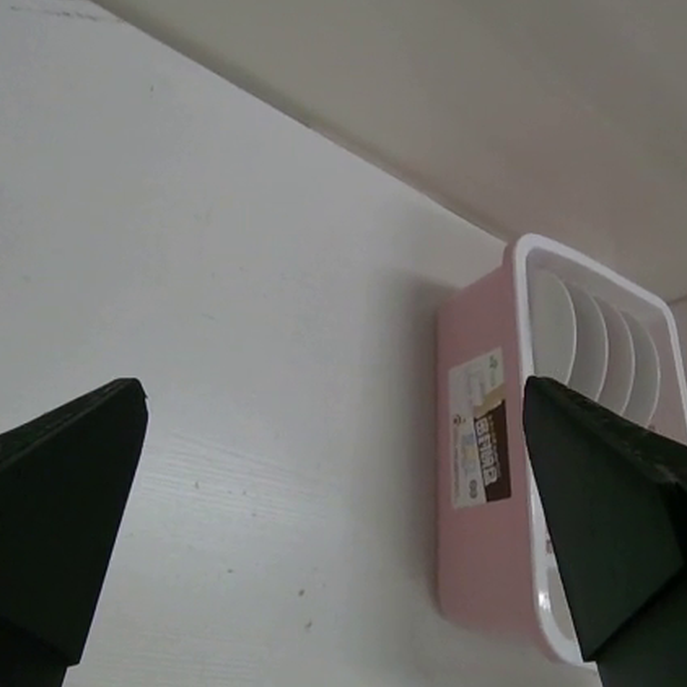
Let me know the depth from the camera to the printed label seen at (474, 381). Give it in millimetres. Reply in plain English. The z-distance from the camera to the printed label seen at (474, 381) is 652 mm.
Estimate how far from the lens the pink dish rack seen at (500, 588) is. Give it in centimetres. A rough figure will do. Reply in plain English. In camera coordinates, the pink dish rack seen at (500, 588) has a depth of 54 cm.
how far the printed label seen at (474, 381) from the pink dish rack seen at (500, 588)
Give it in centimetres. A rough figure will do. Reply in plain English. Straight-line distance, the printed label seen at (474, 381) to the pink dish rack seen at (500, 588): 20 cm.
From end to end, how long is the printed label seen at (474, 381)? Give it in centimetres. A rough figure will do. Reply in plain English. The real-world length of the printed label seen at (474, 381) comes to approximately 15 cm.
